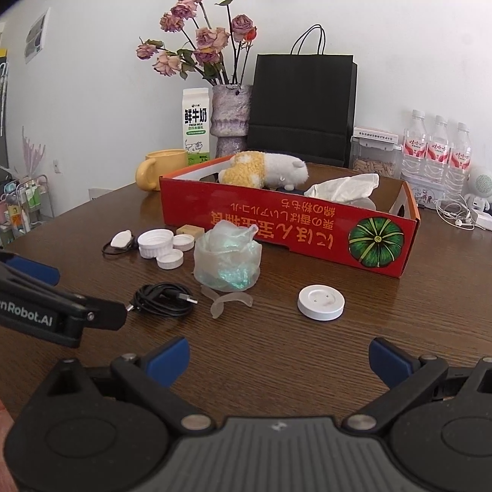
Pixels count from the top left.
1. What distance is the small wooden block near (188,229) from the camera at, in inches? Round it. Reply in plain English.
From the viewpoint of this photo, the small wooden block near (188,229) is 13 inches away.
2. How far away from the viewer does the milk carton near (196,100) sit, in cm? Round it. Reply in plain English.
The estimated depth of the milk carton near (196,100) from the camera is 61 centimeters.
